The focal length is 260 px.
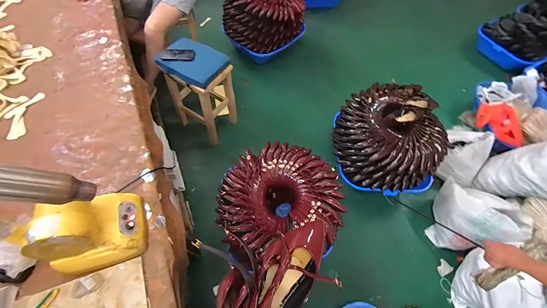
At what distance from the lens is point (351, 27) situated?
2228mm

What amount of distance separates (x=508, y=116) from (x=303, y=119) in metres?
1.343

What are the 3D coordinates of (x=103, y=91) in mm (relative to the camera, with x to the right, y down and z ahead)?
(-687, -251, 1070)

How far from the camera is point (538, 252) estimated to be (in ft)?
2.475

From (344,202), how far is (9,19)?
207.4cm

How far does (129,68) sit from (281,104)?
1.290 m

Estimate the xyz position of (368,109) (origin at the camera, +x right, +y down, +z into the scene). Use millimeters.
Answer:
(509, -241, 1419)

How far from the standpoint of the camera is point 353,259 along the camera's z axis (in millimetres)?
1567

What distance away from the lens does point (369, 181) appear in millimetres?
1407

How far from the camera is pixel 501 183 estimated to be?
4.722 ft

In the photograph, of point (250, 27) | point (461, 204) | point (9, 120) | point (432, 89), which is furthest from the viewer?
point (432, 89)

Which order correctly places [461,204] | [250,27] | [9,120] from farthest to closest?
[250,27] > [461,204] > [9,120]

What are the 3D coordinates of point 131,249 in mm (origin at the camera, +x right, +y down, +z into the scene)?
(-378, 254, 703)

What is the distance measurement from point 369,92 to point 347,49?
0.866 metres

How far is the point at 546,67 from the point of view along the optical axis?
6.538 feet

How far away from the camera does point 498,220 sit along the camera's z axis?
130.3 centimetres

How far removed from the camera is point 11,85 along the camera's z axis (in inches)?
42.79

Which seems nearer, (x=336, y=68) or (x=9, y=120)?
(x=9, y=120)

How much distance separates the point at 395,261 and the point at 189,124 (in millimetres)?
1526

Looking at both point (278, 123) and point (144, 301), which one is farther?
point (278, 123)

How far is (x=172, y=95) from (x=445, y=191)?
167.1cm

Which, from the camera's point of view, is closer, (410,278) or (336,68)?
(410,278)

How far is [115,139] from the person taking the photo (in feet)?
3.116
